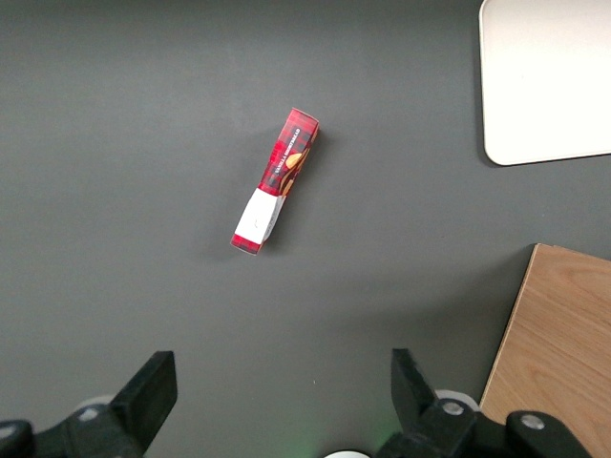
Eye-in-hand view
Report the depth value at the box @ <275, 182>. Give it in millimetres. No need to be exact.
510 millimetres
How much distance lies between the box @ <275, 182> and the spot at <579, 62>, point to point, in millimetres? No need to be exact.
516 millimetres
How far is the spot at <47, 382> to the spot at <112, 52>, in millimetres? No need to be exact.
593 millimetres
